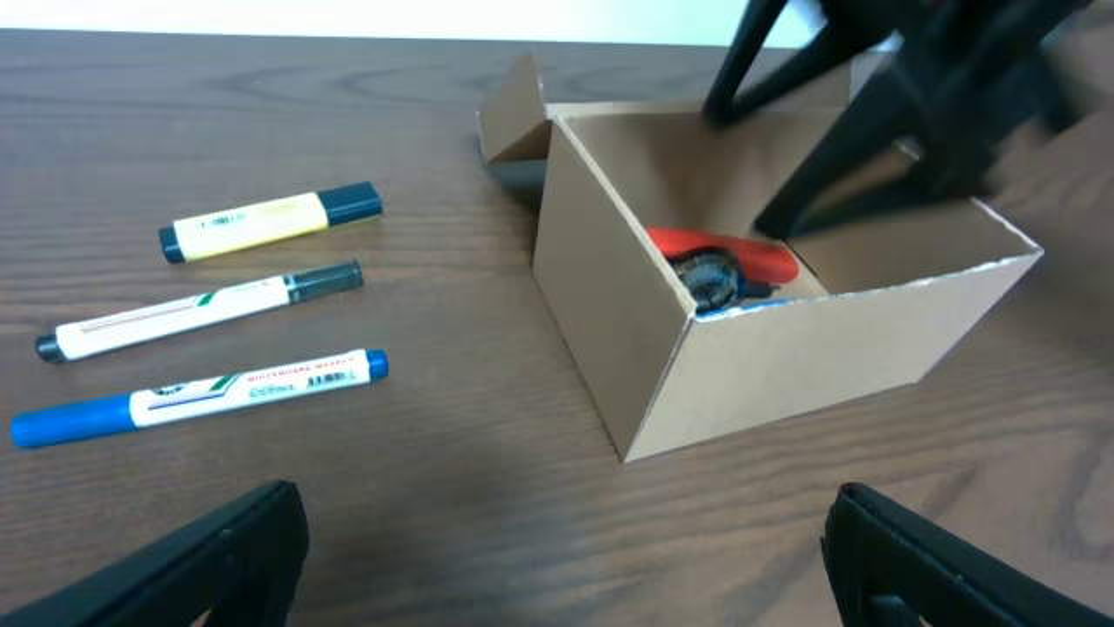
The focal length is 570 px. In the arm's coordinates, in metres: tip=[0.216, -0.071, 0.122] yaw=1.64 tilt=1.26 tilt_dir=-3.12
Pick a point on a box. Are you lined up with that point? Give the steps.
Box: pixel (785, 364)
Going straight down, the gripper lands: below the picture
Offset right in the picture ≈ 0.107 m
Offset up in the picture ≈ 0.109 m
Picture right, in the arm's axes = (cos(yaw), sin(yaw)) = (cos(1.64), sin(1.64)) = (-0.069, 0.998)
Picture up, in the arm's axes = (-sin(yaw), cos(yaw)) = (-0.998, -0.069)
Move = offset right × picture right + offset up × picture up = 0.107 × (-0.069, 0.998) + 0.109 × (-0.998, -0.069) = (-0.116, 0.099) m
Target = tip + move = (0.216, -0.071) + (-0.116, 0.099) = (0.100, 0.028) m
Distance to move = √((-0.116)² + 0.099²) = 0.153 m
Lined up (within 0.02 m)? 0.153 ≥ 0.02, so no
